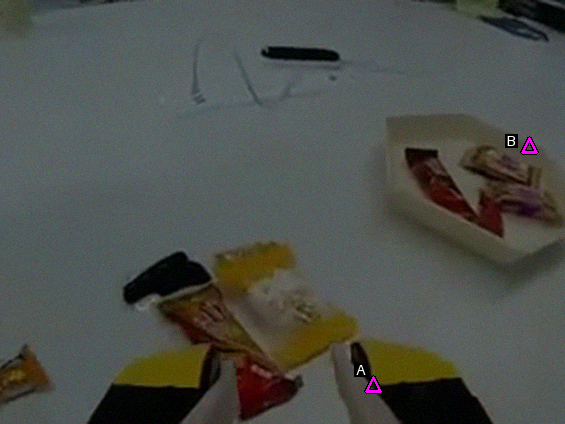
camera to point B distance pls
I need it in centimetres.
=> Around 37.6 centimeters
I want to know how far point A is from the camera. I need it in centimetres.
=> Around 8.7 centimeters
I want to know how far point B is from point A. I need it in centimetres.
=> Around 39.3 centimeters
